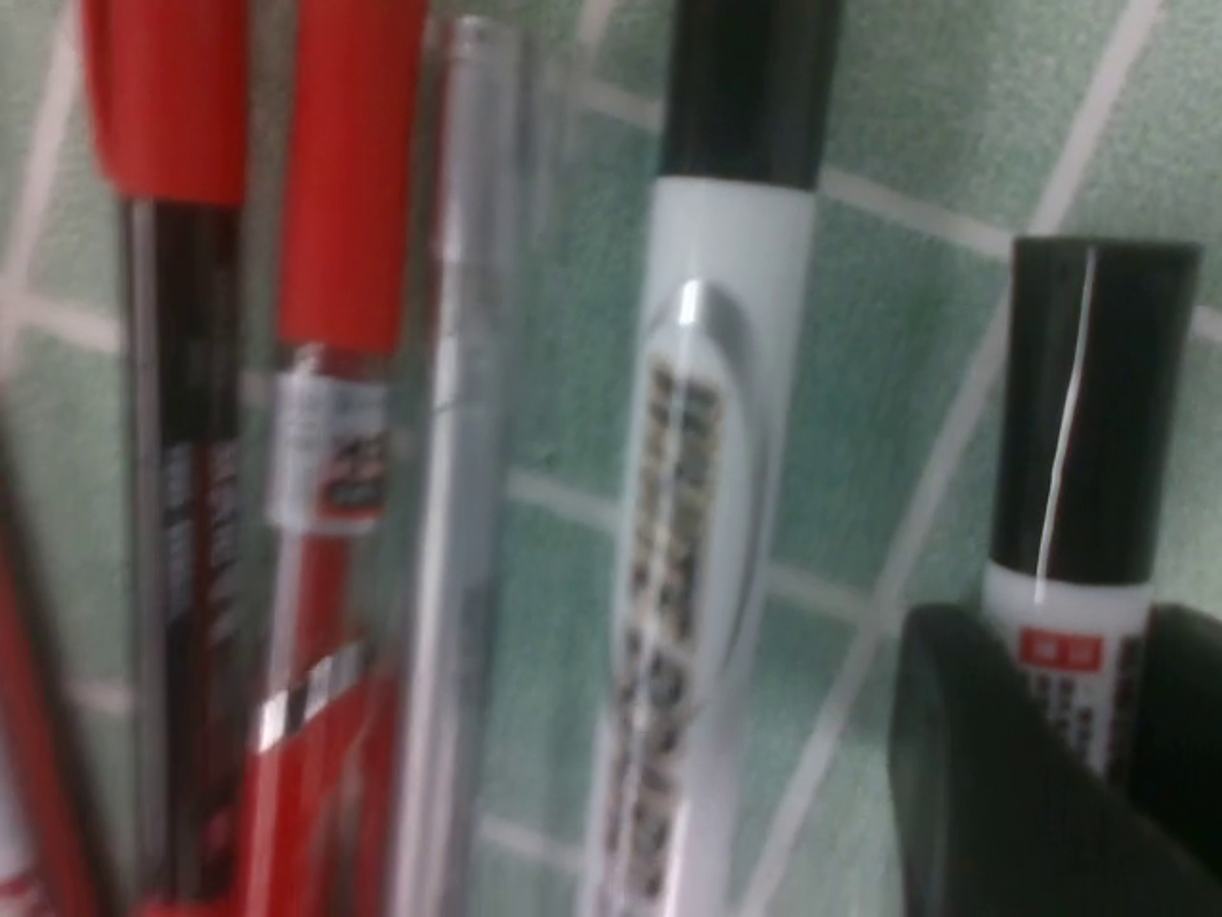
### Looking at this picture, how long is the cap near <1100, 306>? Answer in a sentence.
The actual length of the cap near <1100, 306> is close to 3.1 centimeters.

